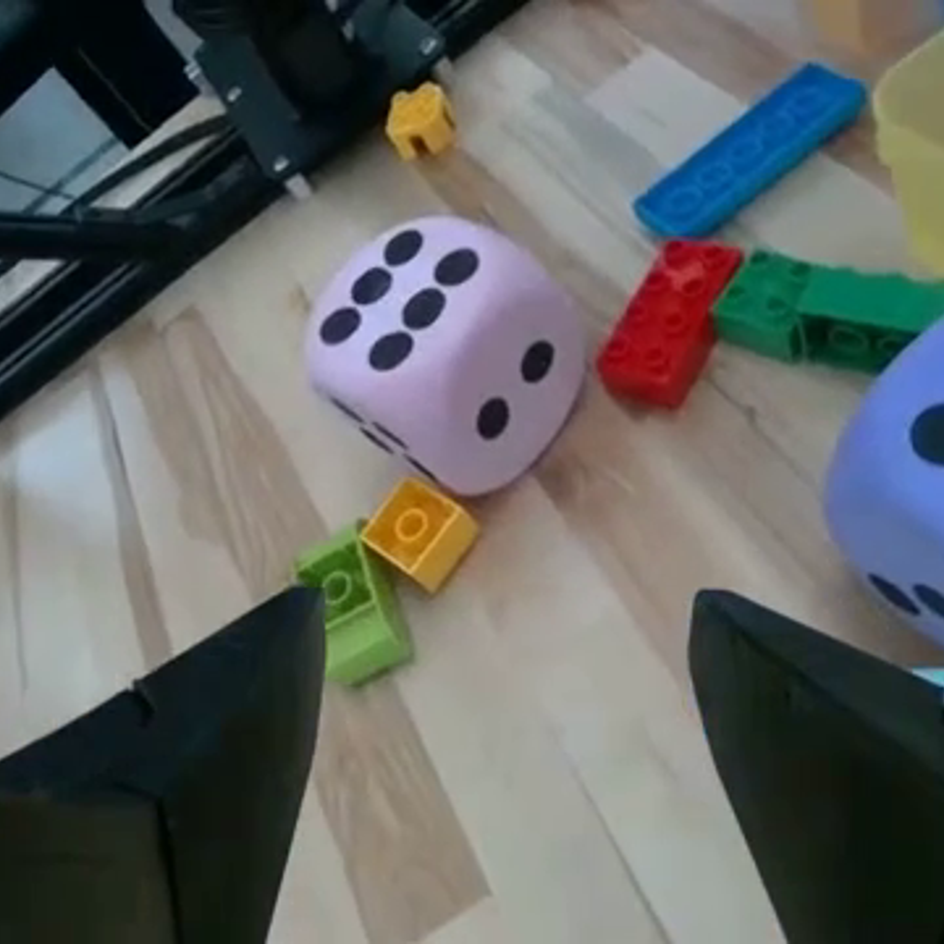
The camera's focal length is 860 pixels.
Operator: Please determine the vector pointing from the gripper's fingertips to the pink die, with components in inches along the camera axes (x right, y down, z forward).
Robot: (-0.2, -2.3, 7.0)
